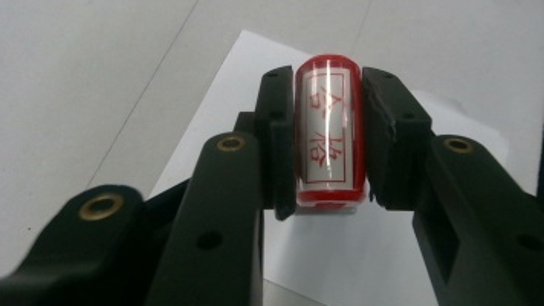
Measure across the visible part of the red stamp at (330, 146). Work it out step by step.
Real size ~ 4.8 cm
Edge pixels: (330, 55), (330, 208)
Size in the image = 208 - 55 = 153 px
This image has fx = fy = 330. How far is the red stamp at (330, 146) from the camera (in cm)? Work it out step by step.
Distance = focal length * real size / size in the image = 330 * 4.8 / 153 = 10.4 cm
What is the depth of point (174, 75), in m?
0.169
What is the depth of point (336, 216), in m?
0.150
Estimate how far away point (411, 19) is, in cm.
18.8
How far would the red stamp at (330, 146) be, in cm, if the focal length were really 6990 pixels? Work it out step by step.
Distance = focal length * real size / size in the image = 6990 * 4.8 / 153 = 219.3 cm
